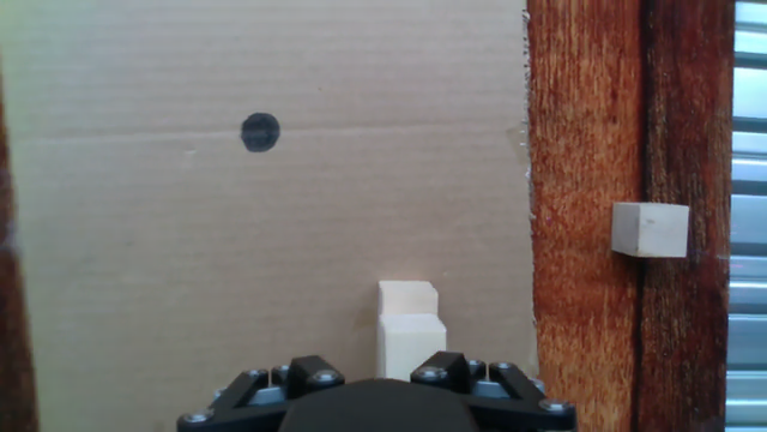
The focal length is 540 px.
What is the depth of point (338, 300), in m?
0.31
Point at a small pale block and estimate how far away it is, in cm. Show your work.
Location: (648, 222)
Opposite edges: (648, 255), (651, 202)
Apparent size = √((651 - 648)² + (255 - 202)²) = 53 px
True size ≈ 3.0 cm
Distance = focal length · true size / apparent size = 540 · 3.0 / 53 = 30.6 cm
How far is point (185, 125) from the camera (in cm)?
29.7
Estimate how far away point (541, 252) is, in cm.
33.4
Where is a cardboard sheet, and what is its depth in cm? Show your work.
Location: (211, 251)
Opposite edges: (17, 218), (528, 199)
Apparent size = √((528 - 17)² + (218 - 199)²) = 511 px
True size ≈ 28.5 cm
Distance = focal length · true size / apparent size = 540 · 28.5 / 511 = 30.1 cm
